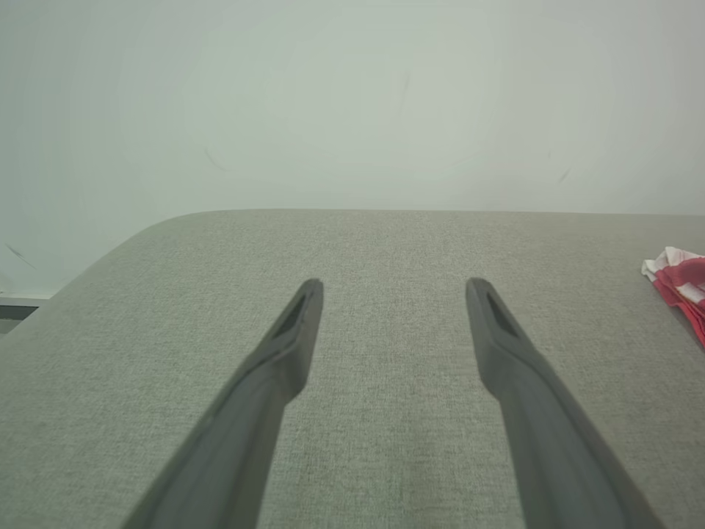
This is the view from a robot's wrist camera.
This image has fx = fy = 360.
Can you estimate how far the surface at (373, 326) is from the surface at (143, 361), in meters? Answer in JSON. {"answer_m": 0.160}
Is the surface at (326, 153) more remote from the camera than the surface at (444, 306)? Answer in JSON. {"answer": true}
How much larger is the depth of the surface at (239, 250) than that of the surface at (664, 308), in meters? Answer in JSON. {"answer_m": 0.137}
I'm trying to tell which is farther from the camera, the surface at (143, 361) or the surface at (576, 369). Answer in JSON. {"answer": "surface at (143, 361)"}
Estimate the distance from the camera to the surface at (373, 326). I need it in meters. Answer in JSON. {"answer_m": 0.259}
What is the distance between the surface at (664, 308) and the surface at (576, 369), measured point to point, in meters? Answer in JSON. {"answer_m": 0.109}
